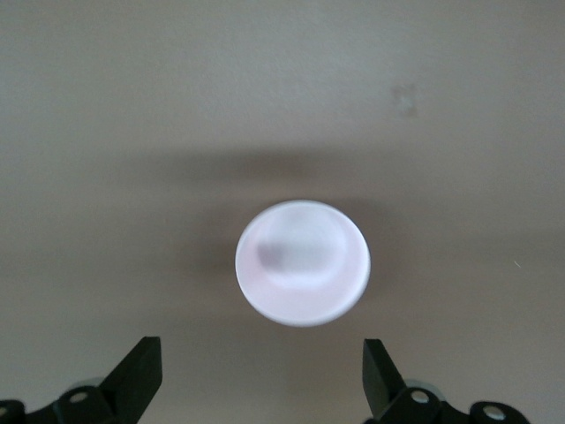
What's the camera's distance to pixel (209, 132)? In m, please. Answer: Pixel (209, 132) sits about 0.32 metres away.
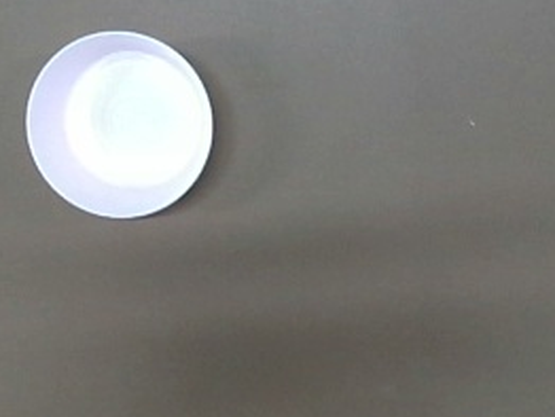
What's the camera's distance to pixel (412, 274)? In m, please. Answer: Pixel (412, 274) sits about 0.57 metres away.
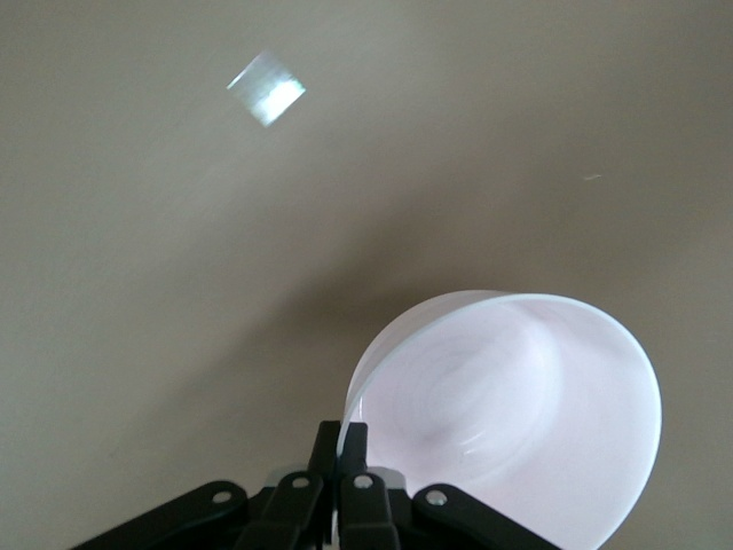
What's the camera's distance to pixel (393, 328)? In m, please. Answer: Pixel (393, 328) sits about 0.18 metres away.
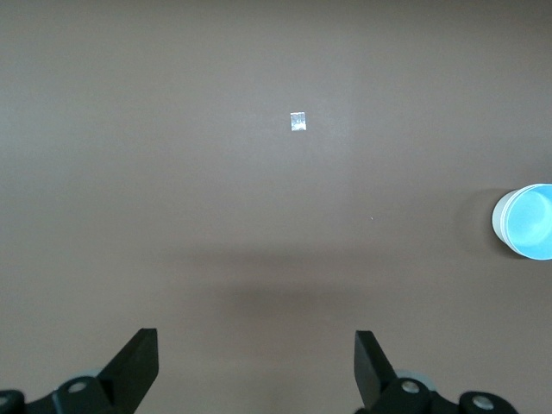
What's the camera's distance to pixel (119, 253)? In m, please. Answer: Pixel (119, 253) sits about 0.60 metres away.
